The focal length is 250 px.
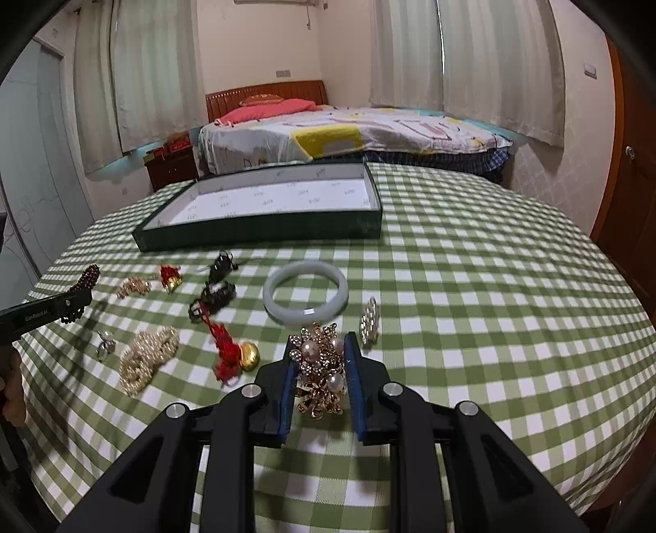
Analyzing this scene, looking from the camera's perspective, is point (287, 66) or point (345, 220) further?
point (287, 66)

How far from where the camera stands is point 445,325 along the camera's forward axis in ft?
0.55

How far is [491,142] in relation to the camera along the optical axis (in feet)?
3.25

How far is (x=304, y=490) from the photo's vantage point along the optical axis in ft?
0.30

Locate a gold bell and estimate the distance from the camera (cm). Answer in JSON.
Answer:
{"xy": [236, 355], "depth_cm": 15.4}

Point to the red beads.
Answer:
[88,277]

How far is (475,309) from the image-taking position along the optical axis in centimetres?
17.5

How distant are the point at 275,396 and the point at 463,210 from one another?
35.3 centimetres

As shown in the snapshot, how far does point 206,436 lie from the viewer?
62 mm

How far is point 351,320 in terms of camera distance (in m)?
0.18

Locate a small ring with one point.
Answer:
[105, 345]

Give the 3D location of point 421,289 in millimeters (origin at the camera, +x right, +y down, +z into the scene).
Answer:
(85, 7, 199)

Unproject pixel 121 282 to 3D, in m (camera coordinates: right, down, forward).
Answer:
(-0.252, 0.001, 0.246)

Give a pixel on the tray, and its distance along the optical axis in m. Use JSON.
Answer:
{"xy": [263, 234], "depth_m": 0.267}

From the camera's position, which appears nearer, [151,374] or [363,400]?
[363,400]

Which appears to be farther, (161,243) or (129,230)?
(129,230)

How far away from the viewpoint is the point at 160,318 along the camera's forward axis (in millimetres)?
196

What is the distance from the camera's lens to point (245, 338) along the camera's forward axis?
0.575 ft

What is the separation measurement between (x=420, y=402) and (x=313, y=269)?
16.6 centimetres

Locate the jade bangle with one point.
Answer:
(306, 299)

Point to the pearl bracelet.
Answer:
(148, 361)

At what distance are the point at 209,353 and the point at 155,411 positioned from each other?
0.203ft

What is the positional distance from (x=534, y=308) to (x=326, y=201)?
0.29 m
